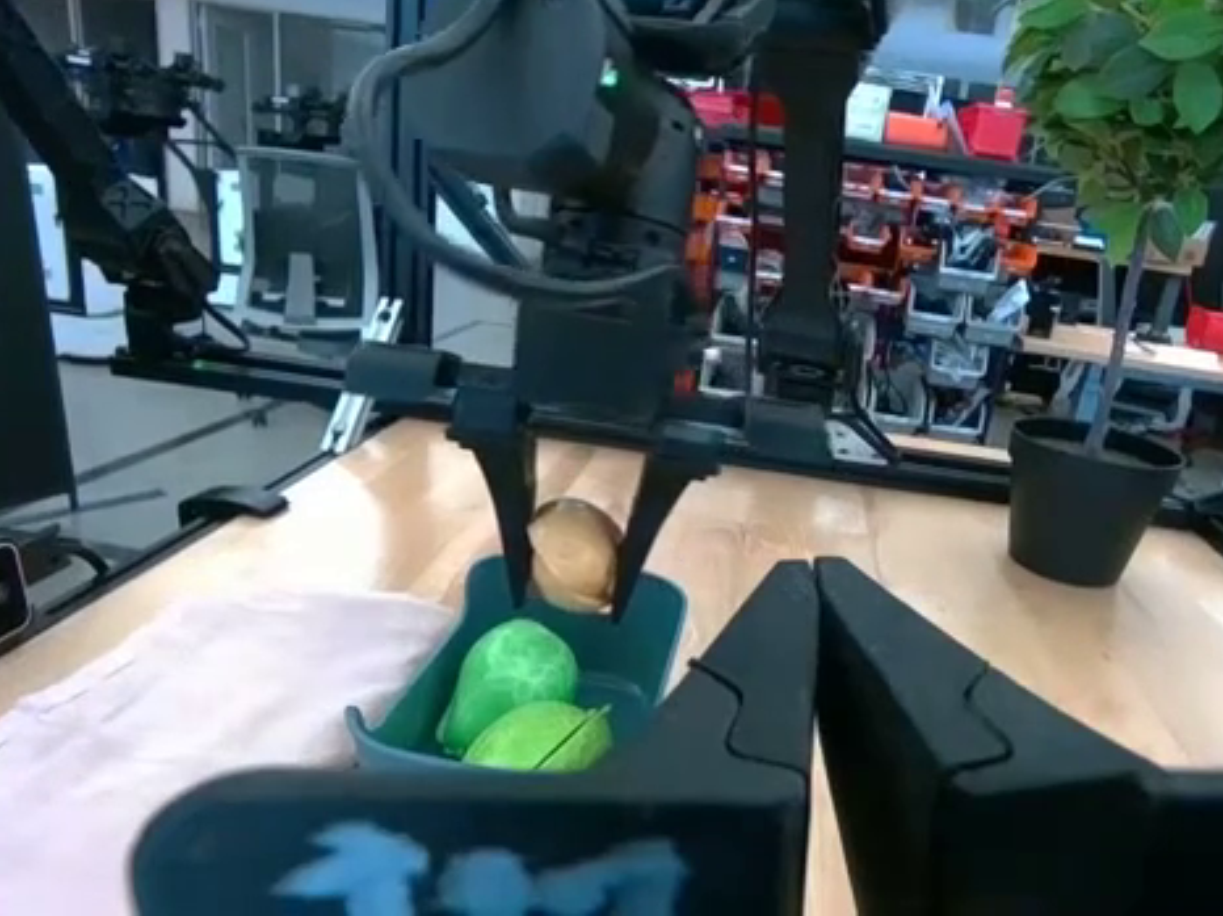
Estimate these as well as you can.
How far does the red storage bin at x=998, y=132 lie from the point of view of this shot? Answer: 215.4 centimeters
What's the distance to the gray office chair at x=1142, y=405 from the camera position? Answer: 344.2 centimeters
